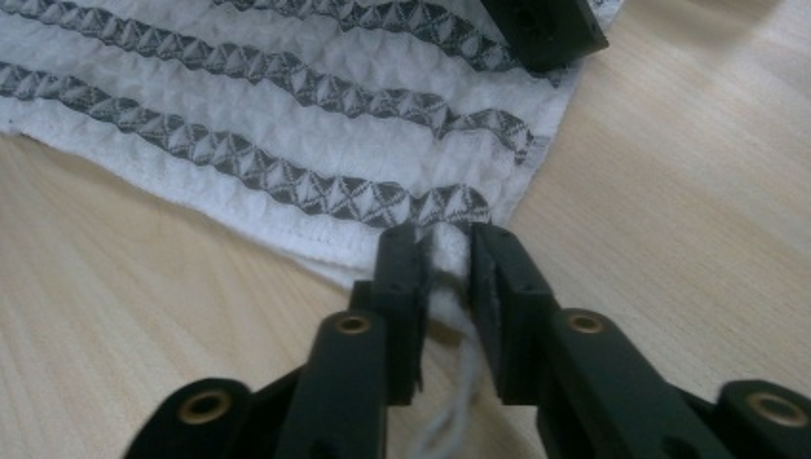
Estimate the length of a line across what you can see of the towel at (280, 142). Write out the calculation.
Actual span: about 15.6 cm
Edges: (44, 142), (549, 142)
Span in the image = 549 - 44 = 505 px
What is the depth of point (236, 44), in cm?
14.2
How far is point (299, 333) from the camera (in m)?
0.11
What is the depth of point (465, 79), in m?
0.12
